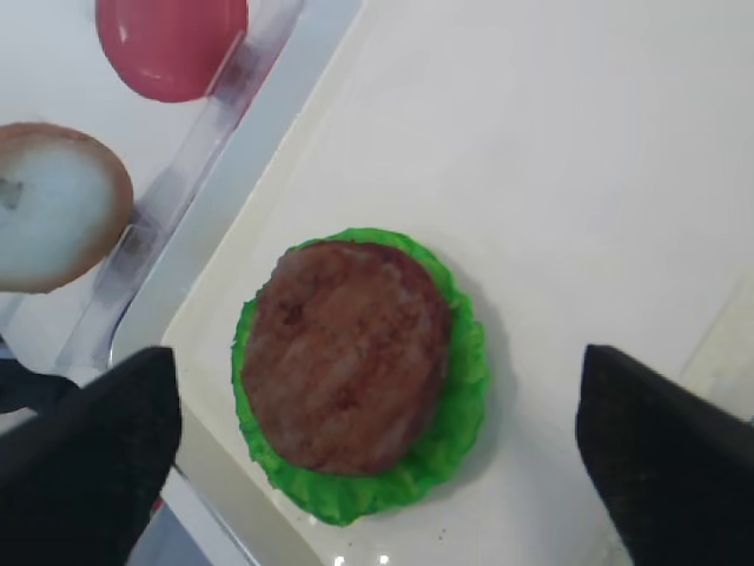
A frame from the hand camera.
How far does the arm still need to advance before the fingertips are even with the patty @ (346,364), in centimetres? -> About 7 centimetres.
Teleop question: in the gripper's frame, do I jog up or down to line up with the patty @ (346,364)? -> Down.
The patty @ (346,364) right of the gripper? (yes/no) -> No.
